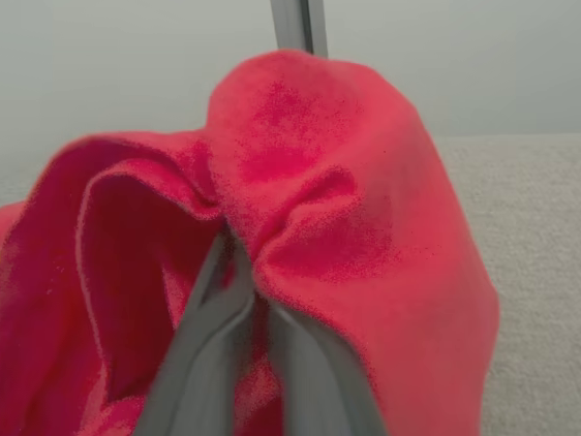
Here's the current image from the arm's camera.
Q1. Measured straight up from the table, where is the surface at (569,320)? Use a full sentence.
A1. The surface at (569,320) is 0.0 cm above the table.

